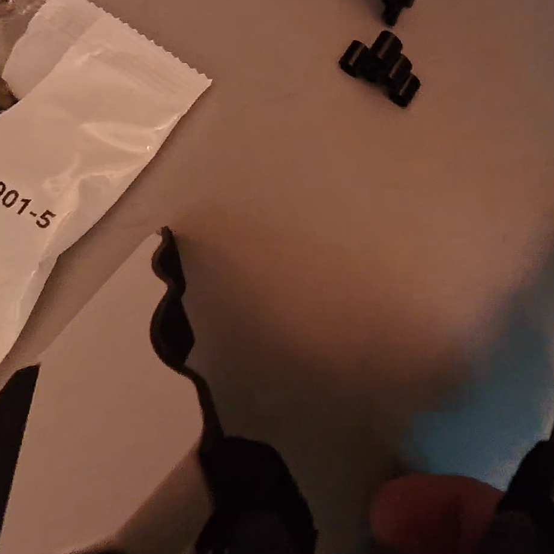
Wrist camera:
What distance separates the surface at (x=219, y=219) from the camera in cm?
16 centimeters

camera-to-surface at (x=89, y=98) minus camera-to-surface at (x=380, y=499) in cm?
2 centimeters

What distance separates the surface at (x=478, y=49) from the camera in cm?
14 centimeters

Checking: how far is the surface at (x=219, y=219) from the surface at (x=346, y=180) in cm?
4 centimeters

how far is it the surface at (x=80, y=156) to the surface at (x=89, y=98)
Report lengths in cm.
2 centimeters

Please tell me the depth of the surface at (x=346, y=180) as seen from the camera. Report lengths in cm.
15 centimeters

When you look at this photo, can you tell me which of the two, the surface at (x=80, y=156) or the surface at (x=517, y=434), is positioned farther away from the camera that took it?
The surface at (x=80, y=156)

